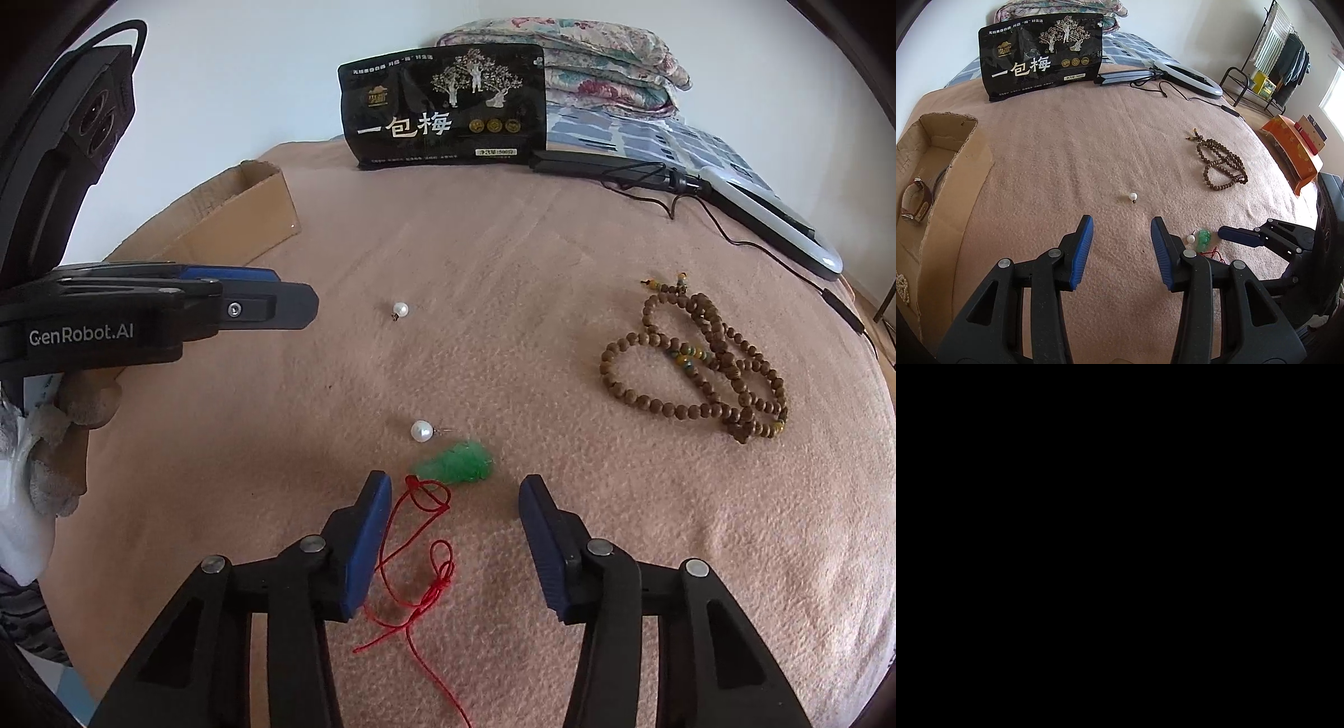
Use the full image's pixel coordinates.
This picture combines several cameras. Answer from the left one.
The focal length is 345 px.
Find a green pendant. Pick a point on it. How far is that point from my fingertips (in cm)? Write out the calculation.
Where the fingertips would meet: pixel (454, 484), depth ≈ 12.9 cm
Green pendant: pixel (457, 462), depth ≈ 13.4 cm
Ahead = object depth - fingertip depth = 13.4 - 12.9 = 0.5 cm
Right of the fingertips ≈ 0.1 cm
Down from the fingertips ≈ -0.7 cm
Total distance = √(ahead² + right² + down²) = √(0.5² + 0.1² + (-0.7)²) = 0.9 cm
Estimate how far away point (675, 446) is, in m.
0.13
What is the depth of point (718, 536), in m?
0.10
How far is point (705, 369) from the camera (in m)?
0.15
